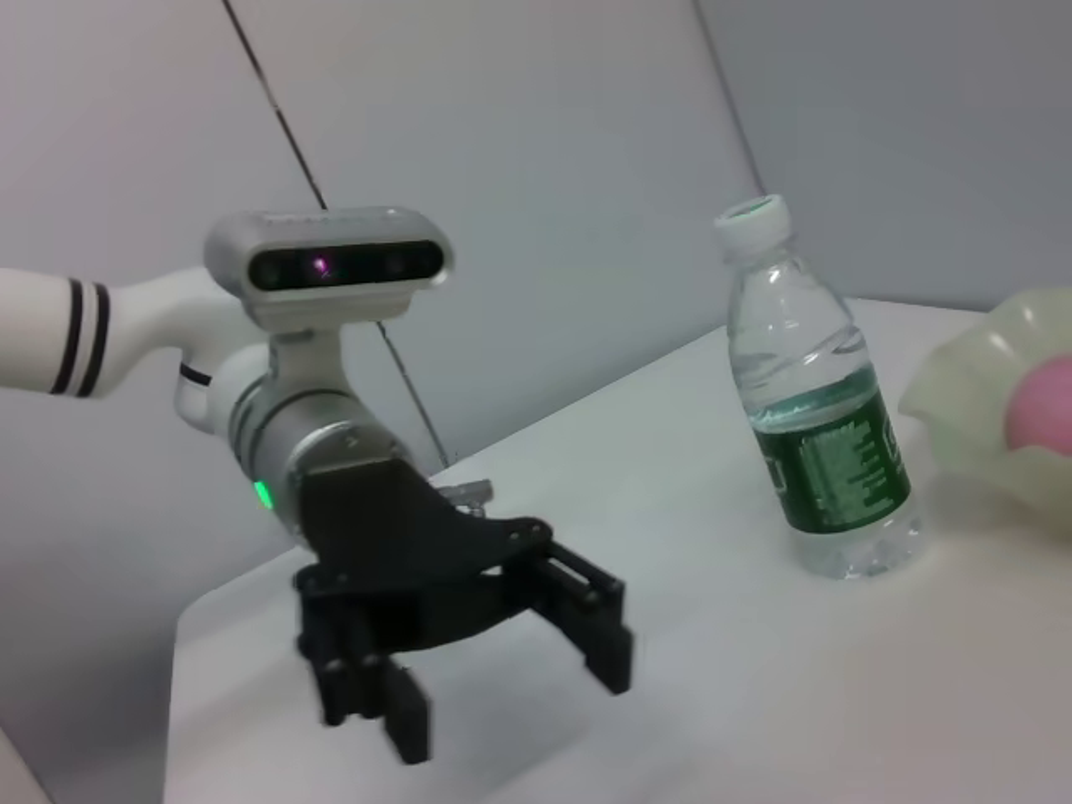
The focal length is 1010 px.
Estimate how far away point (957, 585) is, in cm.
43.9
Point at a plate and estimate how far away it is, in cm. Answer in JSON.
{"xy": [989, 394], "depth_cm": 51.3}
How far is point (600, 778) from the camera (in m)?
0.415
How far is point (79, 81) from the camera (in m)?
0.745
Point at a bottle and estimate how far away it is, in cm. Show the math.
Pixel: (818, 419)
Edge pixels: (747, 202), (871, 576)
Apparent size = √((871 − 747)² + (576 − 202)²) = 394 px
Actual size ≈ 17.9 cm
Distance = focal length × actual size ÷ apparent size = 1010 × 17.9 ÷ 394 = 45.9 cm
